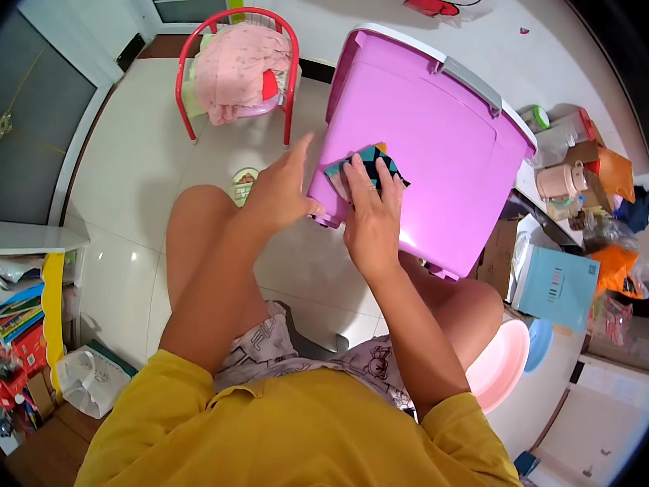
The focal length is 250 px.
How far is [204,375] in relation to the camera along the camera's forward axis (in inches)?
8.95

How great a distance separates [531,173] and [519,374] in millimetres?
686

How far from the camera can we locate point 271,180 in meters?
0.275

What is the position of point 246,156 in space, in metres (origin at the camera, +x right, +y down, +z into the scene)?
(-0.256, -0.289, 0.765)

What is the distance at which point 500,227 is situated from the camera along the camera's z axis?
0.773m

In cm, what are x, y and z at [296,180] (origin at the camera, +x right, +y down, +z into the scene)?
(-3.2, -7.3, 28.3)

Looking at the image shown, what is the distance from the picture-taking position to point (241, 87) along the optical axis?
0.532 meters

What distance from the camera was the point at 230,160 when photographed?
75.2 cm

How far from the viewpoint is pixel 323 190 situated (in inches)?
13.45

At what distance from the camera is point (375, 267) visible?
296mm

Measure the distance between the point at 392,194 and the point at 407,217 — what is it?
0.051 metres

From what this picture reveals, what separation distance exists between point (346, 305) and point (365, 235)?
0.670 meters

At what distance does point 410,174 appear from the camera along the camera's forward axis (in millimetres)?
327

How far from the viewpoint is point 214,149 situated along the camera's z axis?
75.0 cm

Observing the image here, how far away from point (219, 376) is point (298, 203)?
0.269 metres

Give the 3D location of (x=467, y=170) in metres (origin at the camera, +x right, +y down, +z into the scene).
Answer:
(0.224, -0.114, 0.331)

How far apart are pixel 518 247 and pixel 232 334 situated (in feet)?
2.876

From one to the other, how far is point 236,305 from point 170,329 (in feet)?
0.295
